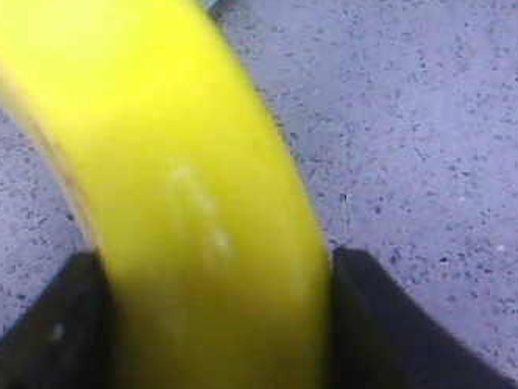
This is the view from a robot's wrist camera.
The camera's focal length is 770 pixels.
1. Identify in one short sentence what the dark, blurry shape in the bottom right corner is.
It appears to be one of the gripper's fingers.
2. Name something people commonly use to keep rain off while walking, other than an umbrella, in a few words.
A hooded raincoat
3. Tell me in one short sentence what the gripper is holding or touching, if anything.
The gripper seems to have a yellow banana between its dark fingers.
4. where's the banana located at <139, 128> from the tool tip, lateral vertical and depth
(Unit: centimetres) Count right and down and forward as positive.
[-0.9, -3.7, -0.6]
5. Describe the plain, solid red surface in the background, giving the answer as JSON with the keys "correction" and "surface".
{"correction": "The surface is not plain red.", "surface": "greyish-purple with dark speckles"}
